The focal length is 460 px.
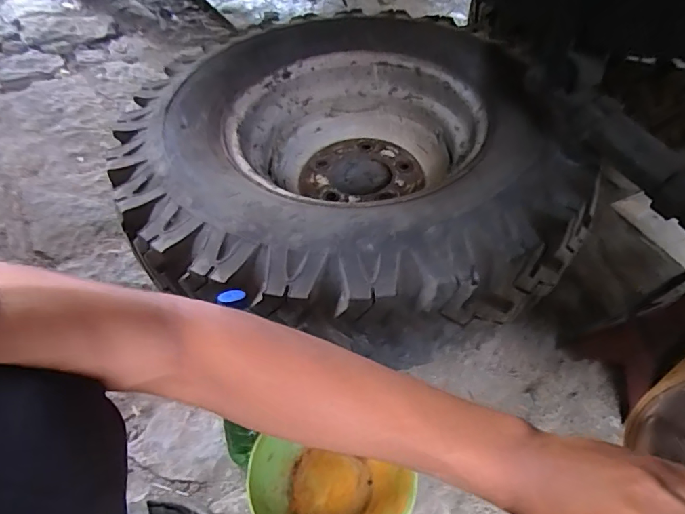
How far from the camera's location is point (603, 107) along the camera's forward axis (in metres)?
0.524

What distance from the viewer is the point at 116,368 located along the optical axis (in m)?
0.267

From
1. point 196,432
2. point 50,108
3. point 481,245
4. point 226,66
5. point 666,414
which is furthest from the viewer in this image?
point 50,108

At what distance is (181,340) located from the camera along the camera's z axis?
292 mm

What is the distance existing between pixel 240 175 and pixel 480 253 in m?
0.357

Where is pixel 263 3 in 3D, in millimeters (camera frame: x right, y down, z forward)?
(-226, -749, 1431)

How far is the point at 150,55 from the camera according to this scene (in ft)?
4.111

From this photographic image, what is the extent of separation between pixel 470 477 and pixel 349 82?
2.600 ft

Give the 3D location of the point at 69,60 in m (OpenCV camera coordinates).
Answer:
(-0.648, -0.469, 1.200)

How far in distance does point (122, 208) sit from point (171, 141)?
0.125 meters

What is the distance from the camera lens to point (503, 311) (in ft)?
1.935

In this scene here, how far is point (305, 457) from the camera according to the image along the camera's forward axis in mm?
600

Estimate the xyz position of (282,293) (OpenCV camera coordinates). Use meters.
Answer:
(-0.066, 0.043, 0.539)

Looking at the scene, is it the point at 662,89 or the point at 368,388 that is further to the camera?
the point at 662,89

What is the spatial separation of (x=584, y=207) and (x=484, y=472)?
441mm

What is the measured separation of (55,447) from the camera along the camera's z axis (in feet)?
0.655

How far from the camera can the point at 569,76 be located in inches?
20.02

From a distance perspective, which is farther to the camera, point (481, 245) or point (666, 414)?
point (481, 245)

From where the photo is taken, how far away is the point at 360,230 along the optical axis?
56.8 cm

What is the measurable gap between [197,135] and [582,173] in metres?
0.559

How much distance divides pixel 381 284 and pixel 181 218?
277 millimetres

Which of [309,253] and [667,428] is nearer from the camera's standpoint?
[667,428]

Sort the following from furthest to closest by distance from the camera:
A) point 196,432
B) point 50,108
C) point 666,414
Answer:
point 50,108
point 196,432
point 666,414
